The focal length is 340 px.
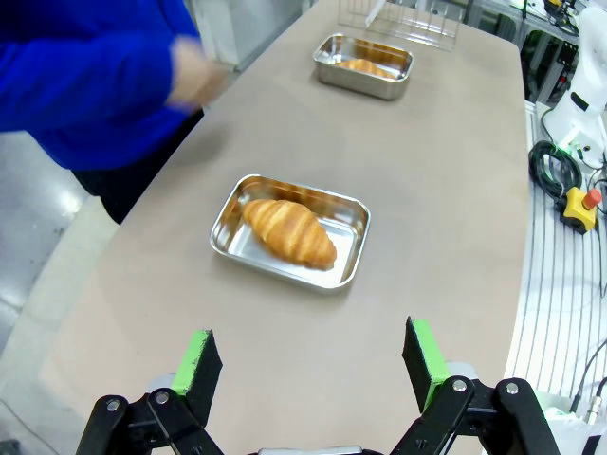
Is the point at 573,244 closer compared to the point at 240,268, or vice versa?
the point at 240,268

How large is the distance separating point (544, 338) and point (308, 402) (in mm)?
471

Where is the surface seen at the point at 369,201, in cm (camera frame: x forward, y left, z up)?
(50.3, -9.8, 4.6)

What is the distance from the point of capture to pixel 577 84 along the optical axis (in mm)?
586

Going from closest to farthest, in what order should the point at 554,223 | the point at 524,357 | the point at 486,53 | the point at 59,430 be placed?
1. the point at 524,357
2. the point at 554,223
3. the point at 486,53
4. the point at 59,430

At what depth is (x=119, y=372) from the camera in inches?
15.18

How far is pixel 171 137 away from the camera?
599mm

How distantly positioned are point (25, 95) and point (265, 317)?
0.399 metres

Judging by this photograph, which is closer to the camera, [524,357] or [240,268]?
[240,268]

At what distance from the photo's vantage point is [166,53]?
0.377 m

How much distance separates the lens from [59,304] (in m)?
1.338

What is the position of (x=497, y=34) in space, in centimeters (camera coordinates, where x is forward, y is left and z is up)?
(154.0, -112.8, 115.1)

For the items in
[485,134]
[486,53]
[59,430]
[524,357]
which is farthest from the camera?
[59,430]

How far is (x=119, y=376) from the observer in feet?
1.256

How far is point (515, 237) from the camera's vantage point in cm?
46.9

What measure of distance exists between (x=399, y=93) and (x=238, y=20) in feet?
4.577

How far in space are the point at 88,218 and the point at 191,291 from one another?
4.920 ft

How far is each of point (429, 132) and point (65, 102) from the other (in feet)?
1.861

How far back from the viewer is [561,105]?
679 mm

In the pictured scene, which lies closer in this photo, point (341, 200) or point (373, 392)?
point (373, 392)

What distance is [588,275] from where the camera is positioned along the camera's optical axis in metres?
0.569

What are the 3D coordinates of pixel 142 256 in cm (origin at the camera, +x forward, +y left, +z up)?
(46.7, 23.5, -3.5)

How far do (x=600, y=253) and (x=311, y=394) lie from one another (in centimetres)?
73.5
